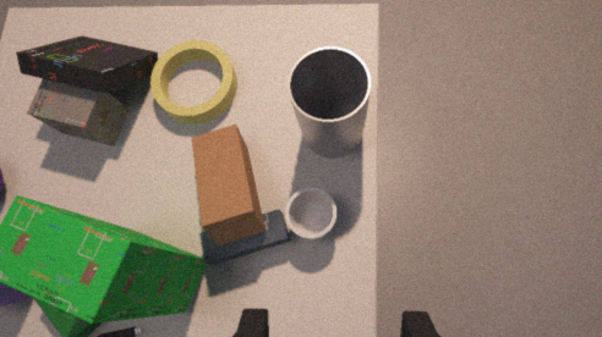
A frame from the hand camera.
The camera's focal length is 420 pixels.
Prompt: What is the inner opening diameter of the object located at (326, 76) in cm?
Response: 7.1 centimetres.

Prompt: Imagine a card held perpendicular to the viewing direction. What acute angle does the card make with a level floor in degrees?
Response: 18°.

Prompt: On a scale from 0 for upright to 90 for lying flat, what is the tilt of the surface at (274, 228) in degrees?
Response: 90°.

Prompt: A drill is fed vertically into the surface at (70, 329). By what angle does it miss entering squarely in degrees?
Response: 0°.

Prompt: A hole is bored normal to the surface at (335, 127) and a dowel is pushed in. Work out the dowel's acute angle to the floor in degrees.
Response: 0°.

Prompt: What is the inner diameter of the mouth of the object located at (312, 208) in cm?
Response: 4.5 centimetres.

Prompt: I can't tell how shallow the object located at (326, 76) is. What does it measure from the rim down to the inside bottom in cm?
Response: 11.2 centimetres.

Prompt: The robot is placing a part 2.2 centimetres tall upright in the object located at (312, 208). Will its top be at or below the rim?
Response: Yes.

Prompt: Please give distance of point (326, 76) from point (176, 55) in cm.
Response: 19.6 centimetres.

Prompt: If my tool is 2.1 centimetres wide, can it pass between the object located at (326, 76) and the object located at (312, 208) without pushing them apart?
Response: Yes.

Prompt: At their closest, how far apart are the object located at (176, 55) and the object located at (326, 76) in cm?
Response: 9.2 centimetres.

